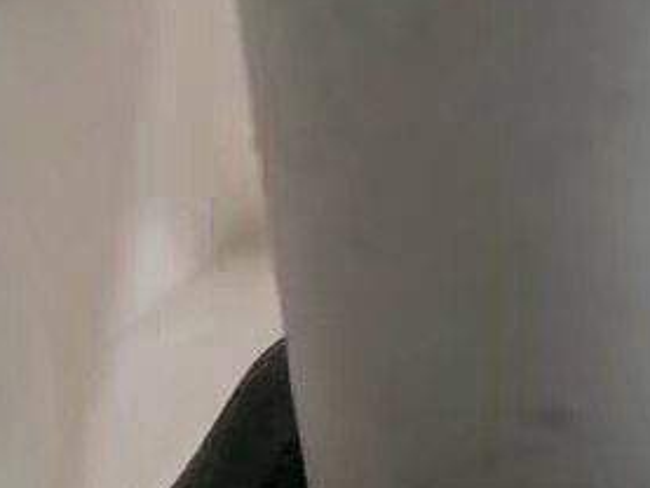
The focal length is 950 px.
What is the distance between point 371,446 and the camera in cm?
5.4

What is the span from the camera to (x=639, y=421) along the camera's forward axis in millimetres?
49

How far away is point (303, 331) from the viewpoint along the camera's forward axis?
0.057m

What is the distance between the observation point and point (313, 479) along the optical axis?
60 mm

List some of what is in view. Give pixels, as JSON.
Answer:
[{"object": "white plastic tube leg", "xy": [583, 209]}]

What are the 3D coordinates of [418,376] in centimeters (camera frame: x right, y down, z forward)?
(0.5, 0.7, 5.2)

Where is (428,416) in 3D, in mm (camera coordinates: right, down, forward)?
(6, 9, 52)

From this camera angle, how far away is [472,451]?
52mm

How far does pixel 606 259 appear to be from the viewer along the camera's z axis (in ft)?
0.159

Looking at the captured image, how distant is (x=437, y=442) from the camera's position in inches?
2.06

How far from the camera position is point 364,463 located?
5.5 centimetres
